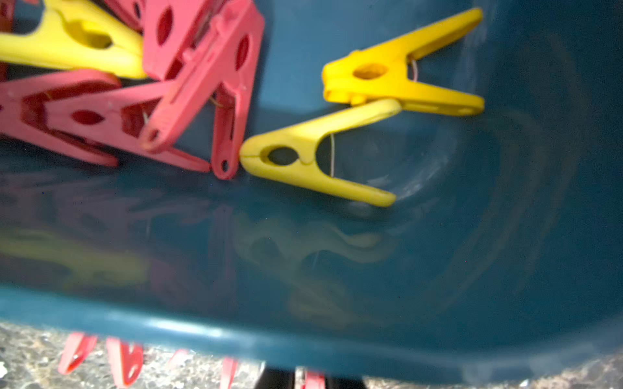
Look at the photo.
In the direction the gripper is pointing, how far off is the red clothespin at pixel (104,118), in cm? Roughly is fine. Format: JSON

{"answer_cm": 2}

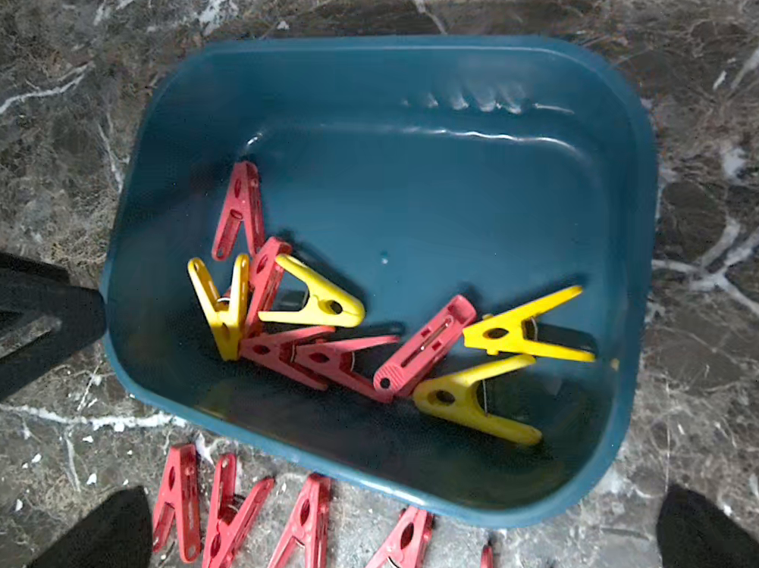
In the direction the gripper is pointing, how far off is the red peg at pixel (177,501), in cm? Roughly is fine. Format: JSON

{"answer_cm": 12}

